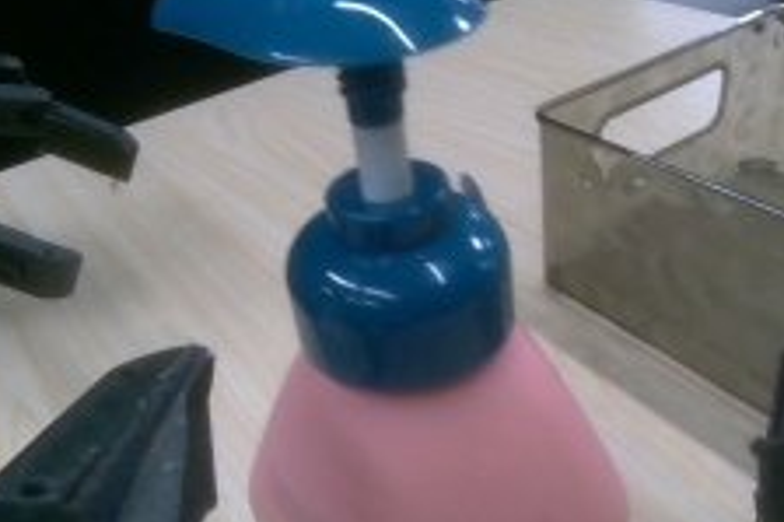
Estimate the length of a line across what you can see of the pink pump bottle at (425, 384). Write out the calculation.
True span ≈ 5.9 cm
Opposite edges: (257, 465), (529, 335)
Apparent span = √((529 - 257)² + (465 - 335)²) = 301 px
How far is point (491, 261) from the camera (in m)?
0.121
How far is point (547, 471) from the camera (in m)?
0.136
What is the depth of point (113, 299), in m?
0.355
